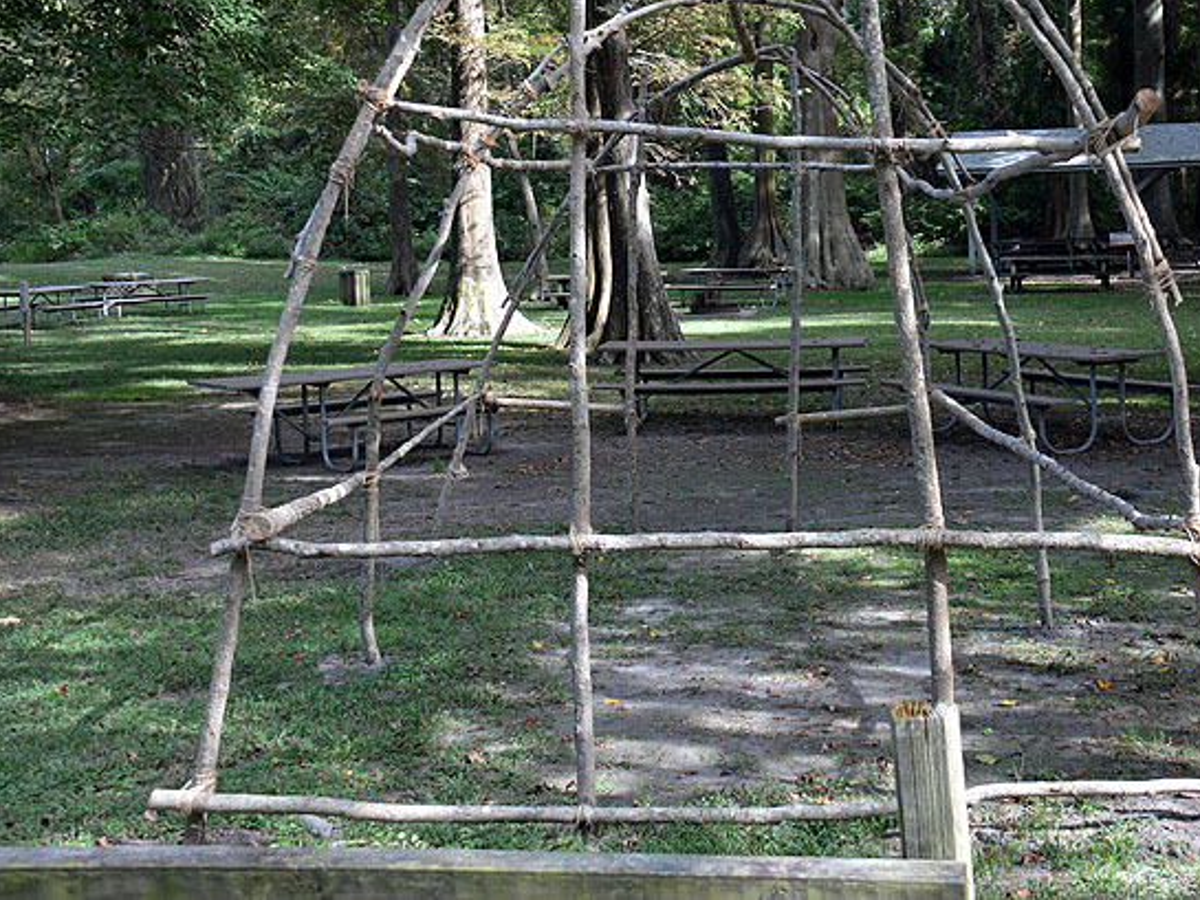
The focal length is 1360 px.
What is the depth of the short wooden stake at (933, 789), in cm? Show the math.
Endpoints: (946, 704), (963, 899)
True size ~ 33.1 cm
Apparent size = sqrt((963 - 946)**2 + (899 - 704)**2) = 196 px
Depth = focal length * true size / apparent size = 1360 * 33.1 / 196 = 229.7 cm
